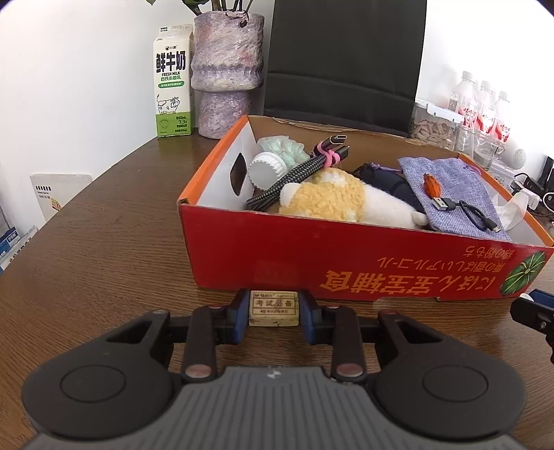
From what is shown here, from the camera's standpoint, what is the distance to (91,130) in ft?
1.85

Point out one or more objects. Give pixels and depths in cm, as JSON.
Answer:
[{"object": "milk carton", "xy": [172, 82], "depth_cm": 40.0}, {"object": "small beige eraser", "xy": [274, 308], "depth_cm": 14.9}, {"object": "plush toy", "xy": [332, 200], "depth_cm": 17.5}, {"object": "purple vase", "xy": [227, 72], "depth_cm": 36.2}, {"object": "red cardboard box", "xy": [312, 263], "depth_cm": 15.1}, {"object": "purple pouch", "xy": [450, 193], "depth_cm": 21.5}]

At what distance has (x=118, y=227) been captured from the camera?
0.748 feet

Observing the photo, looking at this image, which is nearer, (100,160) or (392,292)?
(392,292)

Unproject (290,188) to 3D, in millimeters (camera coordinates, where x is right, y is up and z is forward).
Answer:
(11, 30, 177)

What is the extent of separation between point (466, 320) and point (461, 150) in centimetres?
36.1

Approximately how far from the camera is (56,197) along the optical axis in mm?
720

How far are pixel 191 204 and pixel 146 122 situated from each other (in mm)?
549

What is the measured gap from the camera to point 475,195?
8.02 inches

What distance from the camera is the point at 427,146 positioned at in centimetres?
31.1

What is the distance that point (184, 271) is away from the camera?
0.628 ft

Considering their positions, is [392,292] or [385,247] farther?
[392,292]

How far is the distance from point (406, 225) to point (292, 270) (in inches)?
4.21

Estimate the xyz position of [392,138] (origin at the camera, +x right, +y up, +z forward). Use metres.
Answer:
(0.161, 0.127, 0.312)

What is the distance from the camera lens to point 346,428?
0.128 feet

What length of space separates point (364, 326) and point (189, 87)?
48.8cm

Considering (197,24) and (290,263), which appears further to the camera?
(197,24)

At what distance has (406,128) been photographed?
382mm
